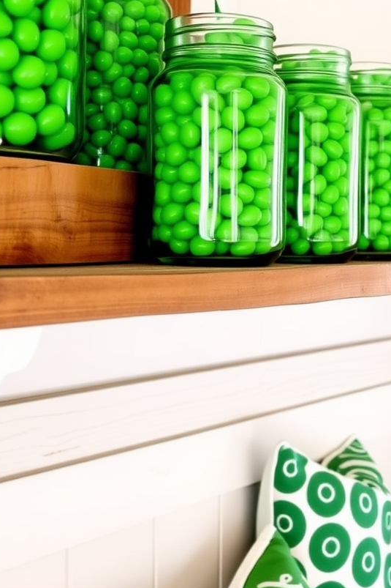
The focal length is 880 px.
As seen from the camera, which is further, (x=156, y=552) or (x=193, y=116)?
(x=156, y=552)

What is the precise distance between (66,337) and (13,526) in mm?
201

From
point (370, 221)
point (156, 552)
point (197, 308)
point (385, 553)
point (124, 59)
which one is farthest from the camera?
point (385, 553)

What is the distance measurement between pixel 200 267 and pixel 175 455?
473mm

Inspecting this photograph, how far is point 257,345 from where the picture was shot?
1246mm

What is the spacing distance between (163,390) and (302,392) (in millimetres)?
309

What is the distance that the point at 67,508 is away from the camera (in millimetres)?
966

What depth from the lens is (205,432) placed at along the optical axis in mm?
1138

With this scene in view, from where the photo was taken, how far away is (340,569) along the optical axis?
1214 mm

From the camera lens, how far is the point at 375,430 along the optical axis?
1.48 m

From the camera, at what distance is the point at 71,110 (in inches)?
24.8

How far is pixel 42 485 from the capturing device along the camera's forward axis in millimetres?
936

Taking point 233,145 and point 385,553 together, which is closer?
point 233,145

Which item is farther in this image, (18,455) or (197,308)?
(18,455)

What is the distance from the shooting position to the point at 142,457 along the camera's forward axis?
1.04 metres

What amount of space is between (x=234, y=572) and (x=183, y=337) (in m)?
0.34

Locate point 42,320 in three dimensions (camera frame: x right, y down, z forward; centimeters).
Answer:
(-8, 1, 48)

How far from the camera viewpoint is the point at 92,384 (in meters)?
1.01

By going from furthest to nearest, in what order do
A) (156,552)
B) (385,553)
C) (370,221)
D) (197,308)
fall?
(385,553) > (156,552) > (370,221) > (197,308)

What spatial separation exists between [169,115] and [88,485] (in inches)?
18.4

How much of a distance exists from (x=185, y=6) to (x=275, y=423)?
606 mm

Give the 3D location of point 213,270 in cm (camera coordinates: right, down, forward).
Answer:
(1, -2, 63)

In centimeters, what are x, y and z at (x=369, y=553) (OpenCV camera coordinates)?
(25, 36, 125)
